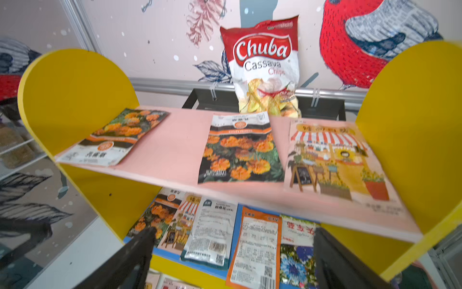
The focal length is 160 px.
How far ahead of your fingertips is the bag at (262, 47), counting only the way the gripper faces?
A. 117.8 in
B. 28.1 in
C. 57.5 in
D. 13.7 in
D
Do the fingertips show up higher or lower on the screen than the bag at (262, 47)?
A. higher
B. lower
B
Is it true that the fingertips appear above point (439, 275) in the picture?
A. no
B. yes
B
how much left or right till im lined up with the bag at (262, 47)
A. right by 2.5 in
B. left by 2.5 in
A
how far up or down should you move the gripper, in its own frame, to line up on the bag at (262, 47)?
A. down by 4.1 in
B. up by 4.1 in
B
